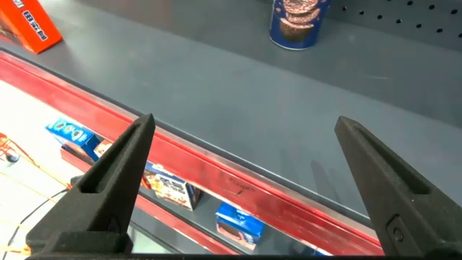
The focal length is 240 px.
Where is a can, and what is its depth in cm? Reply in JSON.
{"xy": [299, 14], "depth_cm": 29.2}
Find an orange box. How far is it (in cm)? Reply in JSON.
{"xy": [27, 28], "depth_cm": 28.6}
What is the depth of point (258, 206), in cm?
22.0
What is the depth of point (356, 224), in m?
0.193
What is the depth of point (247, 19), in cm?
37.2
